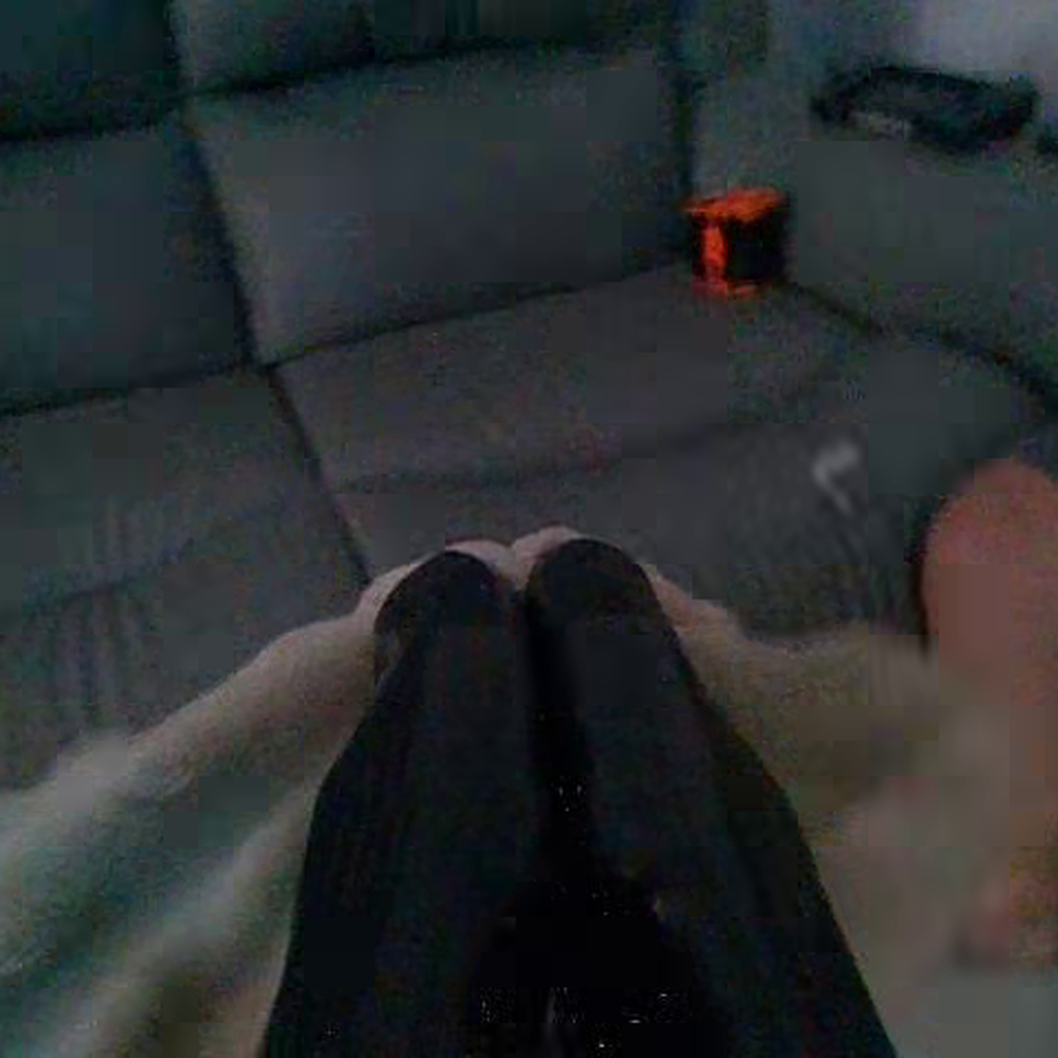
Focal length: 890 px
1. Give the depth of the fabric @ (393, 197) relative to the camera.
90.9 cm.
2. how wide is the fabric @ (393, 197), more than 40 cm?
No.
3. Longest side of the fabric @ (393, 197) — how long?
51.5 cm.
